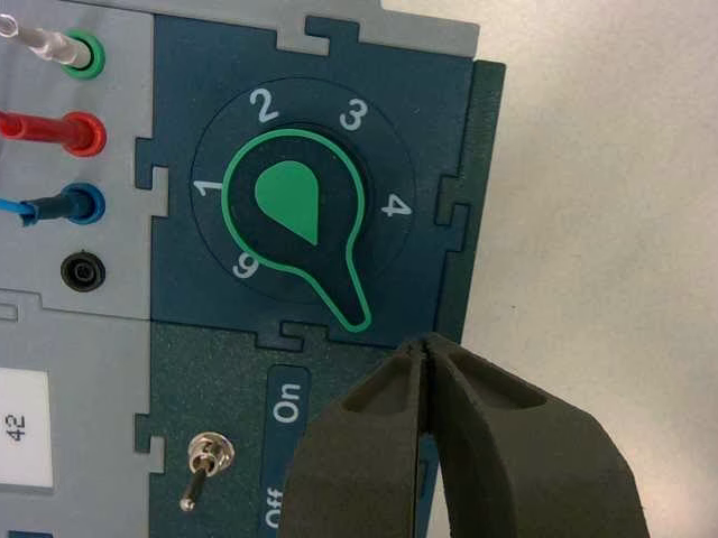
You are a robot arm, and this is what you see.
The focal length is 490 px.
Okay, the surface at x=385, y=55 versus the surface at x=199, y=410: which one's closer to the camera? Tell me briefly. The nearer one is the surface at x=385, y=55.
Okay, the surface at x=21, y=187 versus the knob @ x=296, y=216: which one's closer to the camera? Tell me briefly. The nearer one is the knob @ x=296, y=216.
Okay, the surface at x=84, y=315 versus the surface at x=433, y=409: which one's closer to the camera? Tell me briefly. The nearer one is the surface at x=433, y=409.
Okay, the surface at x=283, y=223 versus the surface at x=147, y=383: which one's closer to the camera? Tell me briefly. The nearer one is the surface at x=283, y=223.
